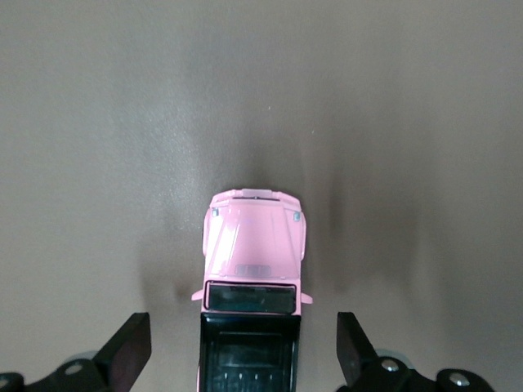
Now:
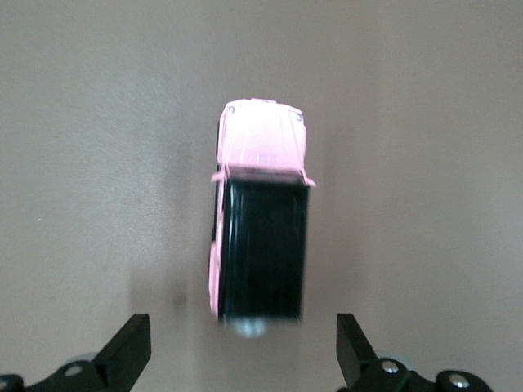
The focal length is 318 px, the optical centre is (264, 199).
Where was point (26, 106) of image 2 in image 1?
out of view
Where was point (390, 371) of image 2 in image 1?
on the gripper
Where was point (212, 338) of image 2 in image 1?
out of view
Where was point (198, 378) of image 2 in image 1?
out of view
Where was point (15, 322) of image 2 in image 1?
out of view
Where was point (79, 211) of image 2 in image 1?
out of view
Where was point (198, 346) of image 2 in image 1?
out of view
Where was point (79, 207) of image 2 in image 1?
out of view
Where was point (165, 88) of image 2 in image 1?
out of view
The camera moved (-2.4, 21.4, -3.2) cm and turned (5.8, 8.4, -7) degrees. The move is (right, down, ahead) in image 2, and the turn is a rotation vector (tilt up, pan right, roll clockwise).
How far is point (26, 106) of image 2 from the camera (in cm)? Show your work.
In image 1: out of view, so can't triangulate
Depth ≈ 18.4 cm
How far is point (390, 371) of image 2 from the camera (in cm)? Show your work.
In image 1: it moves with the camera, so can't triangulate
Depth ≈ 10.0 cm
